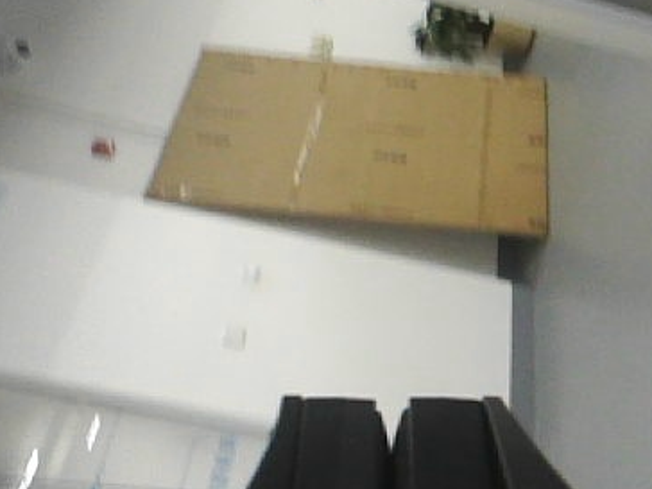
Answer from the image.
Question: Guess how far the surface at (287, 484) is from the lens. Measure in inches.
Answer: 3.8in

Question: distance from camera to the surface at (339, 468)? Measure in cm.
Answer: 9.8cm

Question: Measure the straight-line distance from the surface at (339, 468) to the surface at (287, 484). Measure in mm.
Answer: 6mm

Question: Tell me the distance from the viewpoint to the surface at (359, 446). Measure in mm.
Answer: 101mm

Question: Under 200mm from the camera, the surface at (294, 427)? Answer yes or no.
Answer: yes

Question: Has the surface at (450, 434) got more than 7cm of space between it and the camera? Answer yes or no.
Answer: yes

